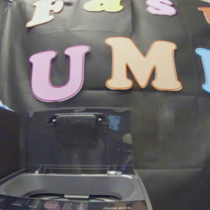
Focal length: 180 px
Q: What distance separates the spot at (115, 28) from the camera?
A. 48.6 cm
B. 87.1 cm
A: B
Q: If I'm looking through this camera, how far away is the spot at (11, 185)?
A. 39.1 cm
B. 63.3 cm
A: A
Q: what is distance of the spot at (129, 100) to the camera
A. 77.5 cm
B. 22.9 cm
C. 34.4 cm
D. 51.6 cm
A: A
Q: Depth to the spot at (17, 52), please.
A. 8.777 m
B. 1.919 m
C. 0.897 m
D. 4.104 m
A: C
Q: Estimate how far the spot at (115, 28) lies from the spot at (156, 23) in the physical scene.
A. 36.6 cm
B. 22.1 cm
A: B
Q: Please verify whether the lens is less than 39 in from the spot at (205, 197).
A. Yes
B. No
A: A
